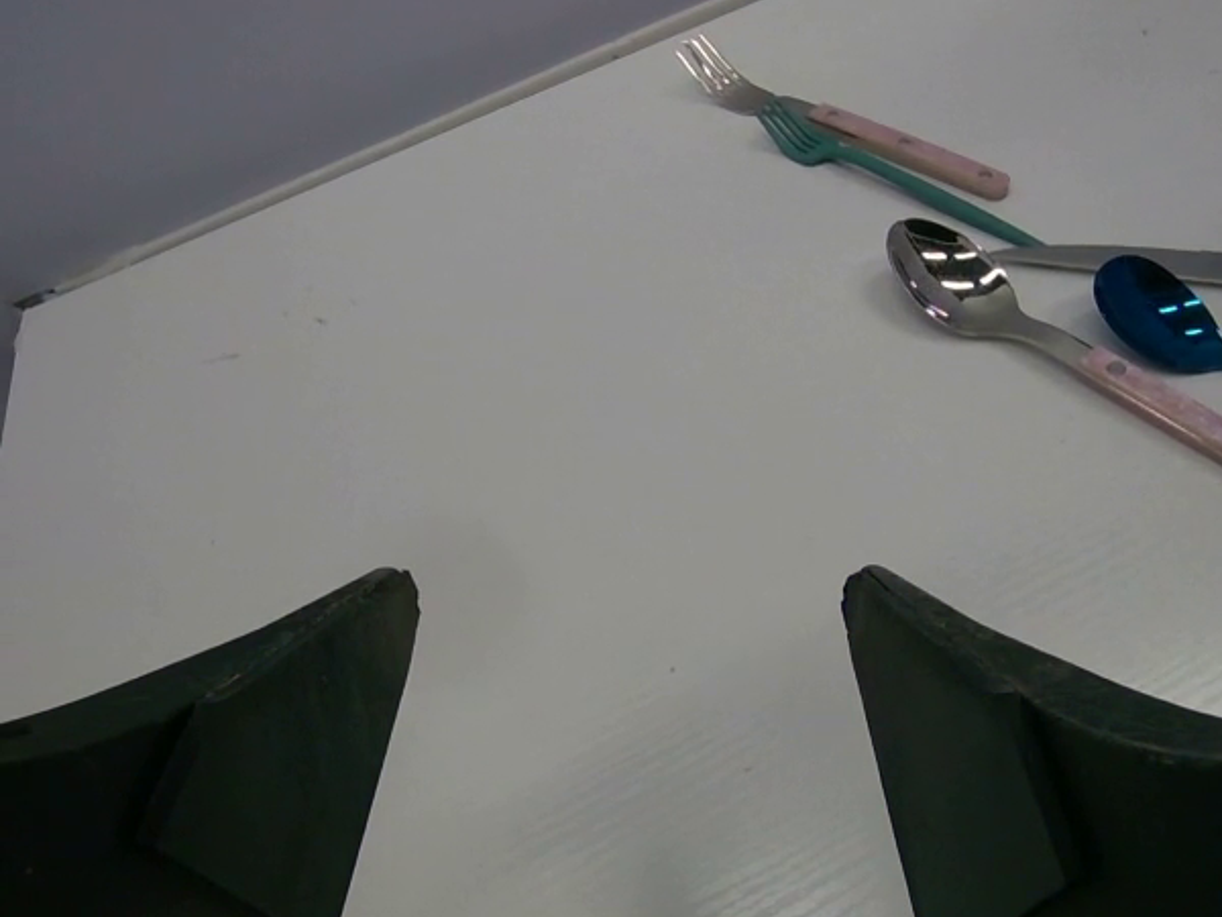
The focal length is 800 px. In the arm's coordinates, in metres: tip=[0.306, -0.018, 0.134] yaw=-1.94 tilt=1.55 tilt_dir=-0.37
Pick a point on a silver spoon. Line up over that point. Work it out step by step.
Silver spoon: pixel (948, 274)
Going straight down, the gripper lands at: (732, 785)
Gap right in the picture ≈ 0.104 m
Gap up in the picture ≈ 0.187 m
Picture right, in the arm's axes = (cos(yaw), sin(yaw)) = (cos(-1.94), sin(-1.94)) = (-0.361, -0.933)
Picture up, in the arm's axes = (-sin(yaw), cos(yaw)) = (0.933, -0.361)
Move = gap right × picture right + gap up × picture up = 0.104 × (-0.361, -0.933) + 0.187 × (0.933, -0.361) = (0.137, -0.165) m
Target = tip + move = (0.306, -0.018) + (0.137, -0.165) = (0.443, -0.183) m
Length of the move = √(0.137² + (-0.165)²) = 0.214 m
Lined up already (within 0.02 m)? 0.214 ≥ 0.02, so no
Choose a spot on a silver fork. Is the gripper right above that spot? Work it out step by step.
Silver fork: pixel (707, 66)
Going straight down, the gripper lands at: (732, 785)
Gap right in the picture ≈ 0.016 m (as if seen from straight overhead; perspective puts the point's pixel left of the landing spot)
Gap up in the picture ≈ 0.419 m
Picture right, in the arm's axes = (cos(yaw), sin(yaw)) = (cos(-1.94), sin(-1.94)) = (-0.361, -0.933)
Picture up, in the arm's axes = (-sin(yaw), cos(yaw)) = (0.933, -0.361)
Move = gap right × picture right + gap up × picture up = 0.016 × (-0.361, -0.933) + 0.419 × (0.933, -0.361) = (0.385, -0.166) m
Target = tip + move = (0.306, -0.018) + (0.385, -0.166) = (0.691, -0.184) m
Length of the move = √(0.385² + (-0.166)²) = 0.419 m
Lined up (within 0.02 m)? 0.419 ≥ 0.02, so no
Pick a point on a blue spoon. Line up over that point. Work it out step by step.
Blue spoon: pixel (1155, 314)
Going straight down, the gripper lands at: (732, 785)
Gap right in the picture ≈ 0.170 m
Gap up in the picture ≈ 0.151 m
Picture right, in the arm's axes = (cos(yaw), sin(yaw)) = (cos(-1.94), sin(-1.94)) = (-0.361, -0.933)
Picture up, in the arm's axes = (-sin(yaw), cos(yaw)) = (0.933, -0.361)
Move = gap right × picture right + gap up × picture up = 0.170 × (-0.361, -0.933) + 0.151 × (0.933, -0.361) = (0.080, -0.213) m
Target = tip + move = (0.306, -0.018) + (0.080, -0.213) = (0.386, -0.231) m
Length of the move = √(0.080² + (-0.213)²) = 0.228 m
Lined up already (within 0.02 m)? 0.228 ≥ 0.02, so no
